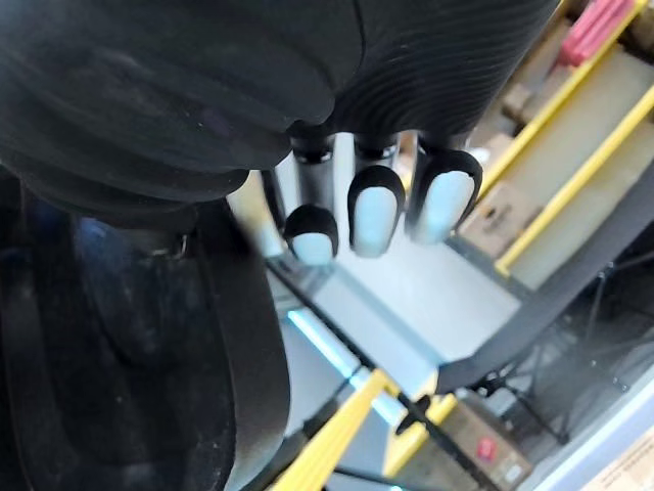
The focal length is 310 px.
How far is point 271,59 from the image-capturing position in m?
0.05

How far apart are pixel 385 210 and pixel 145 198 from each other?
2.63 inches

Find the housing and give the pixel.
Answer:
(134, 389)

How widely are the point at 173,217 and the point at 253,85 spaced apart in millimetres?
53

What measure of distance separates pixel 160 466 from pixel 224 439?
0.04 meters

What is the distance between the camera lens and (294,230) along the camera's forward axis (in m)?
0.11

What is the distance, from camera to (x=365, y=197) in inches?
3.75

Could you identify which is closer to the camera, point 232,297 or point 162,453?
point 232,297

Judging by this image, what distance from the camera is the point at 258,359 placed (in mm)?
114

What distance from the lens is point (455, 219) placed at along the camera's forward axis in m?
0.10

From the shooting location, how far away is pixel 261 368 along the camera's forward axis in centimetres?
11.7

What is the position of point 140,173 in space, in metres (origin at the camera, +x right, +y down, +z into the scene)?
(-0.035, -0.016, 0.060)

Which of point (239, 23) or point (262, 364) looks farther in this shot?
point (262, 364)

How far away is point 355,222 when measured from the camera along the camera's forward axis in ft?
0.34

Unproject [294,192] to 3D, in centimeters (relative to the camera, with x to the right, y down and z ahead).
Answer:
(-0.9, -2.3, 11.0)

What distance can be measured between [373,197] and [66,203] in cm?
7.6

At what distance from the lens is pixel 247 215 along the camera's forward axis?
4.12 inches

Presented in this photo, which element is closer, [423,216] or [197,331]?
[423,216]
